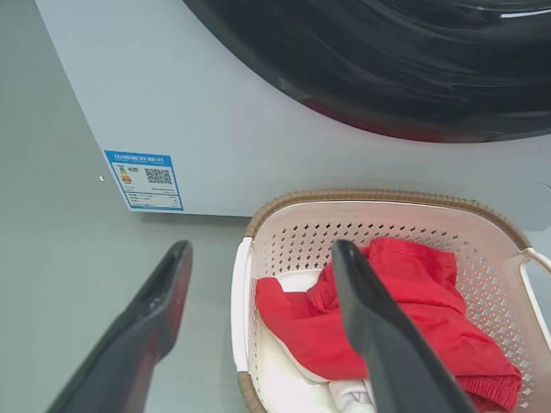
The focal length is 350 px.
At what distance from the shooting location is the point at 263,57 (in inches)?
10.38

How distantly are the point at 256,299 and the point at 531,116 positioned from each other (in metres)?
0.31

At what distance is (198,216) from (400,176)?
0.28 metres

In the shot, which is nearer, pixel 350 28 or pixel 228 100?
pixel 350 28

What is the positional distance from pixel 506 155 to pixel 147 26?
0.37 m

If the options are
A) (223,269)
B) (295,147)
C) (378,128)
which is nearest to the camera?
(378,128)

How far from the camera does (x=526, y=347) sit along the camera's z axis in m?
0.32

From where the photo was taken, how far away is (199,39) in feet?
0.93

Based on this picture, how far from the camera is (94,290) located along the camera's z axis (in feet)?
1.42

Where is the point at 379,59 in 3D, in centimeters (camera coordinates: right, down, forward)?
(7.6, -10.6, 26.7)

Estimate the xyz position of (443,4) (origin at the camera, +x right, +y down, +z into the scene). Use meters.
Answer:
(0.116, -0.140, 0.256)

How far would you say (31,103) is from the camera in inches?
23.90

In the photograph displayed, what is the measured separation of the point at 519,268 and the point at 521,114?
0.16 metres

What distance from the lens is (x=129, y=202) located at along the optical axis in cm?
46.6

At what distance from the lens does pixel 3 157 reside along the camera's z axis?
0.53 m

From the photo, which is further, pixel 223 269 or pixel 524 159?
pixel 223 269

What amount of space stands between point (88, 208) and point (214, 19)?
1.199 feet

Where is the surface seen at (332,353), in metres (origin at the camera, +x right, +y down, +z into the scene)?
(0.058, 0.148, 0.340)

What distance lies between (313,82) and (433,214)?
197 mm

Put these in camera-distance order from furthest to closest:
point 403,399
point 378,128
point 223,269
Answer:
point 223,269, point 378,128, point 403,399

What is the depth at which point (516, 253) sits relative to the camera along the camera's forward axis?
0.36 metres

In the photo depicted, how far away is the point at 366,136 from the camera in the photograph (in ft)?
1.16

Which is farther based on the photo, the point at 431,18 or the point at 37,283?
the point at 37,283
